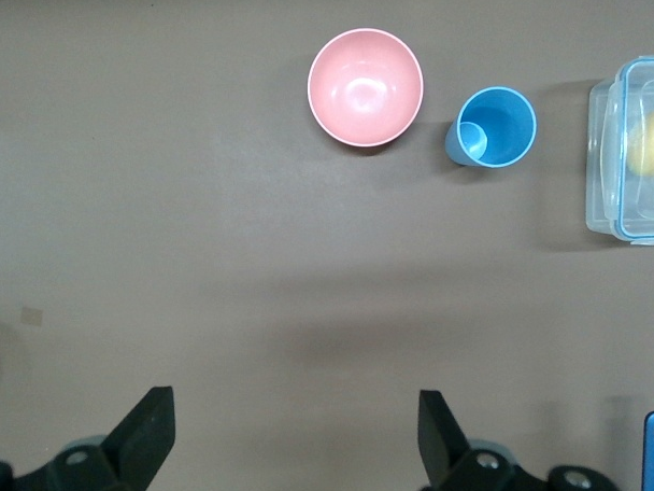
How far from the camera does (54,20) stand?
21.39 inches

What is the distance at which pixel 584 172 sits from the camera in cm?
54.2

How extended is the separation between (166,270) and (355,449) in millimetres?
360

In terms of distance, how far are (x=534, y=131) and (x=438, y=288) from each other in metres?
0.226

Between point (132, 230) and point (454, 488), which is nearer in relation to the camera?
point (454, 488)

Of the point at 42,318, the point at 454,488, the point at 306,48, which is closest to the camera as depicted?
the point at 454,488

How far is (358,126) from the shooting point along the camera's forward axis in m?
0.530

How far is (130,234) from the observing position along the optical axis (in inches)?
22.15

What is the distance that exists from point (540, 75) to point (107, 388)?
72.1 centimetres

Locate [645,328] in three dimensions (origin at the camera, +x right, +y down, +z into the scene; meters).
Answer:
(0.431, 0.113, 0.555)

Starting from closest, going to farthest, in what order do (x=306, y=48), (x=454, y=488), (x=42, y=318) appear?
1. (x=454, y=488)
2. (x=306, y=48)
3. (x=42, y=318)

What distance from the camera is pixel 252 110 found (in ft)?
1.791

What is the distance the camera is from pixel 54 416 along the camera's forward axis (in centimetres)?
58.5

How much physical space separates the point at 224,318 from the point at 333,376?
0.170m

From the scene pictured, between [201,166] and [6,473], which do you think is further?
[201,166]

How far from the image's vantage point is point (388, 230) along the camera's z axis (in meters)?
0.554

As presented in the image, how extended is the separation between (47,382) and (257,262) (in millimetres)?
347

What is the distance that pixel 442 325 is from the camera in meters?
0.562

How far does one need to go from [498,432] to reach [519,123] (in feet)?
1.347

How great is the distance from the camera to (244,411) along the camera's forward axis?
1.896ft

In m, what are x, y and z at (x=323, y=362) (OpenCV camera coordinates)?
(-0.005, 0.160, 0.570)

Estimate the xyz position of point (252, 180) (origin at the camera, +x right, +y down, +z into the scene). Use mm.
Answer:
(-99, -86, 553)

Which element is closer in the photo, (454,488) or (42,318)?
(454,488)
